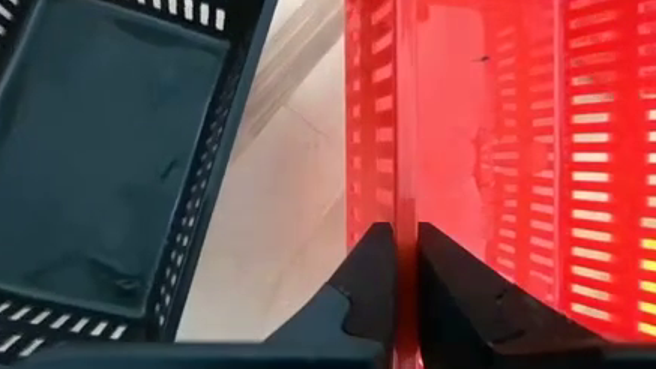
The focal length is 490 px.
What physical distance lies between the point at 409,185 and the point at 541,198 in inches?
4.18

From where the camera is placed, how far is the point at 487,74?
17.0 centimetres

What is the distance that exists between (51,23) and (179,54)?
54mm

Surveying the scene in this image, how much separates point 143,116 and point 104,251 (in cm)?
5.9

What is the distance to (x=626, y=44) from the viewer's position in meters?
0.156

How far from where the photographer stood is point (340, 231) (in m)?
0.231

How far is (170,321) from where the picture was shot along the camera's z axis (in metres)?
0.167

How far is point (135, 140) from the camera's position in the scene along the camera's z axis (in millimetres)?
214

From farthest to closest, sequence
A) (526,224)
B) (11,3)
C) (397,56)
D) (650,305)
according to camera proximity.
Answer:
1. (11,3)
2. (526,224)
3. (650,305)
4. (397,56)

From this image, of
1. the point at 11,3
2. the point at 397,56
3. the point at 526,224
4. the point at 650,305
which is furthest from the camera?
the point at 11,3

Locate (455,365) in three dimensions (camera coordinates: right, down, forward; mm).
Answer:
(19, 26, 71)

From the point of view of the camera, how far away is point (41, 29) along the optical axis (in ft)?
0.693

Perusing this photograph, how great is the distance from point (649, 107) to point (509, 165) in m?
0.048

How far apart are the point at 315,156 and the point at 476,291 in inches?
6.54

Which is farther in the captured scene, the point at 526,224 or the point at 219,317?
the point at 219,317

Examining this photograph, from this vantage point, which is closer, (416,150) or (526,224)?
(416,150)

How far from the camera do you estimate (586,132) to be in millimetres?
171

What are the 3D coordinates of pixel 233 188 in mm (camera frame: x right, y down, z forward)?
(-42, 1, 222)

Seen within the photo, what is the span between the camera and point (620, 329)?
16.3 cm

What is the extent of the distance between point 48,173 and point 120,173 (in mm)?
28

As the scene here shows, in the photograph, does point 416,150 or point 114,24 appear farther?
point 114,24

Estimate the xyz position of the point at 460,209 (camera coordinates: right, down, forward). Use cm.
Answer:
(4.7, 0.9, 17.2)

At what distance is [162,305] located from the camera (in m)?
0.184
